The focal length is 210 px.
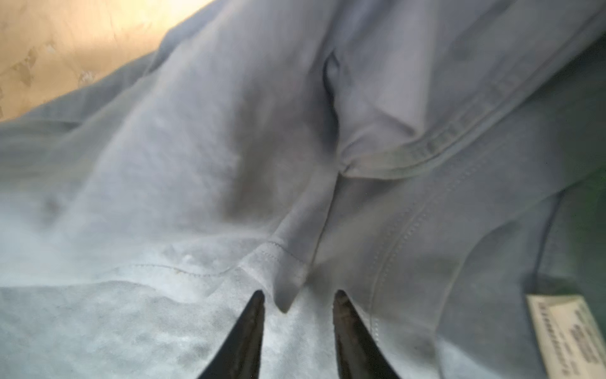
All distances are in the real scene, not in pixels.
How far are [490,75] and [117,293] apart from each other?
9.24 inches

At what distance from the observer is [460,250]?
0.296ft

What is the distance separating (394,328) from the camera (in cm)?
9.8

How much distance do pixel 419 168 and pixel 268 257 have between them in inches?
3.31

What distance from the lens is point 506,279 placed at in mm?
86

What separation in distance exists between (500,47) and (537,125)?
0.032m

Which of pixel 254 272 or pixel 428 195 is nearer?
pixel 428 195

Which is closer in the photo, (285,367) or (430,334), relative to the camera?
(430,334)

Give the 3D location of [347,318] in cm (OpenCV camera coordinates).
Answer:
(1.7, 4.5, 7.8)

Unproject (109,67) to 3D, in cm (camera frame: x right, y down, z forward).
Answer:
(-13.2, -7.8, 14.7)

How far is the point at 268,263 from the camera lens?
115mm

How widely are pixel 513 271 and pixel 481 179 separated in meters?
0.036

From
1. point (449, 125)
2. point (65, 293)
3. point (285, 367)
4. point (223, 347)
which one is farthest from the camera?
point (65, 293)

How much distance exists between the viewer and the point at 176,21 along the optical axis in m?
0.130

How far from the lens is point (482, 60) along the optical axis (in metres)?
0.086

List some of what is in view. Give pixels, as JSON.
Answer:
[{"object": "grey t-shirt", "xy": [197, 170]}]

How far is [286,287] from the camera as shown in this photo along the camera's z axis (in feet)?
0.370

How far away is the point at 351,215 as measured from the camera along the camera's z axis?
103 millimetres
